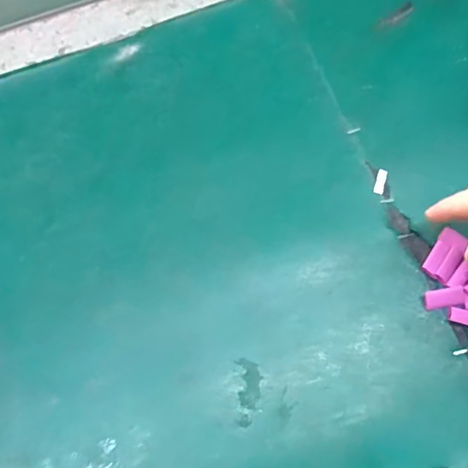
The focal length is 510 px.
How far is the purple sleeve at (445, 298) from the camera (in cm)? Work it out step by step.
Edges: (423, 302), (466, 294)
Real size ~ 2.9 cm
Size in the image = sqrt((466 - 423)**2 + (302 - 294)**2) = 44 px
Distance = focal length * real size / size in the image = 510 * 2.9 / 44 = 33.6 cm
